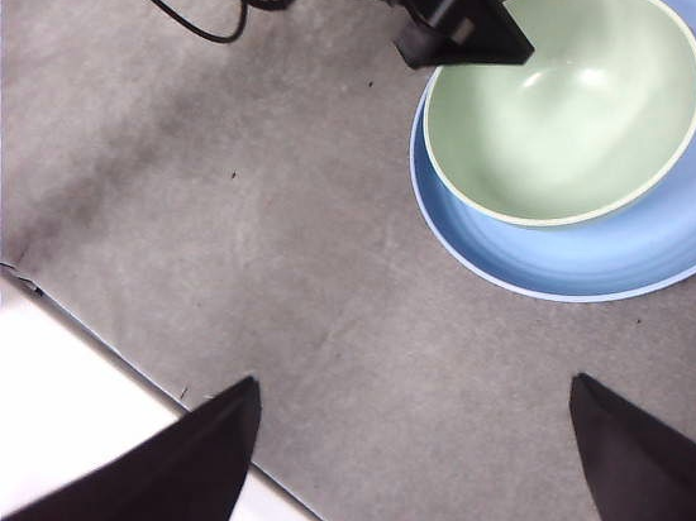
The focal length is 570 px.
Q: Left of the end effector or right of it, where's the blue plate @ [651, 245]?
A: Right
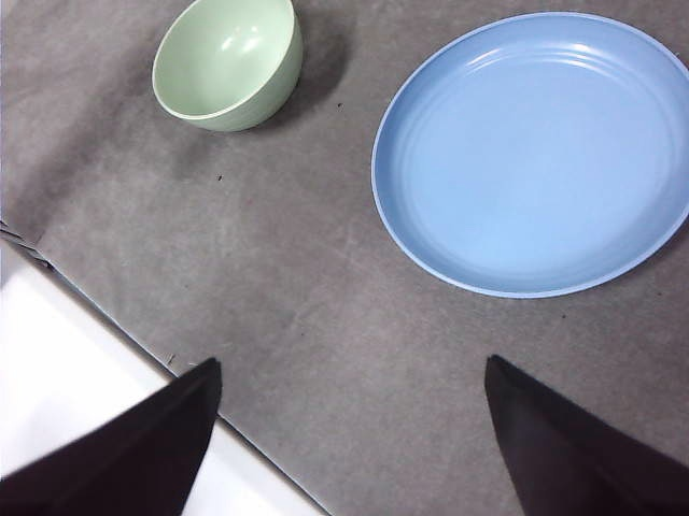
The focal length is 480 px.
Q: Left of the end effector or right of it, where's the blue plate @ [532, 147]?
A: Right
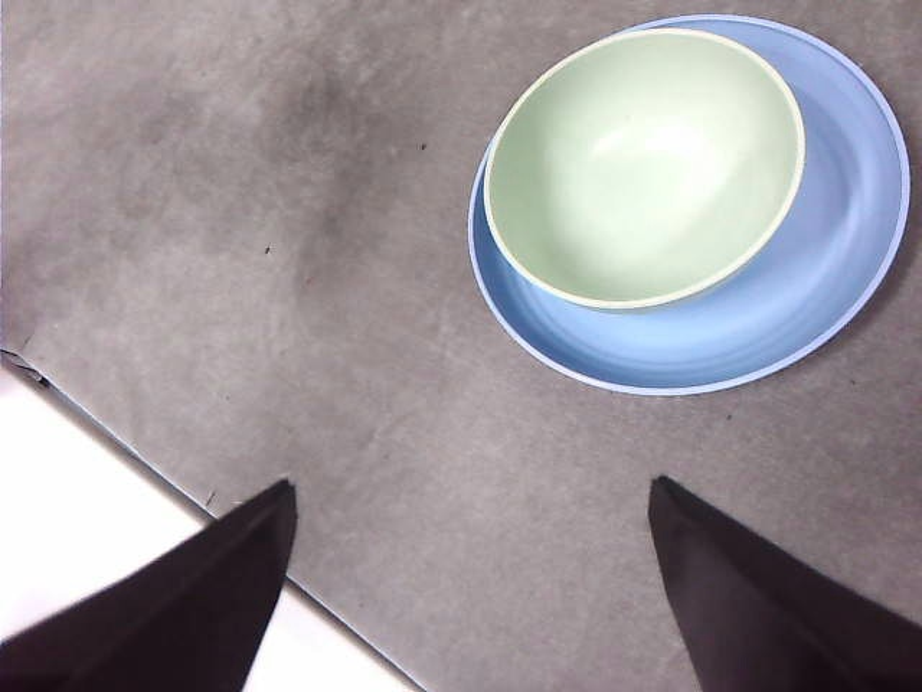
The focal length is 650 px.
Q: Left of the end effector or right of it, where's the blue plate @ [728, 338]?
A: Right
